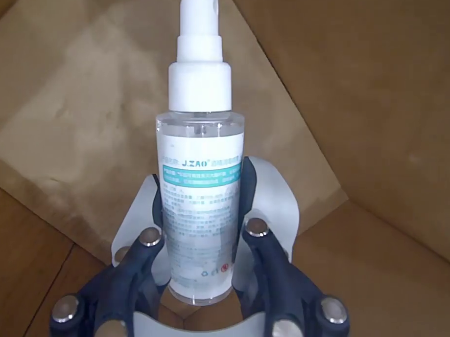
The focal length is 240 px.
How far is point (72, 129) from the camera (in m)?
0.171
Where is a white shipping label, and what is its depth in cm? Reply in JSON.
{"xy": [199, 171], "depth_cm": 9.5}
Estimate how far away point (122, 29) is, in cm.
15.4
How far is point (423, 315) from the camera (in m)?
0.143
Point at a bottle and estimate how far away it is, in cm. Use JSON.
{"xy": [199, 136], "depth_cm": 9.1}
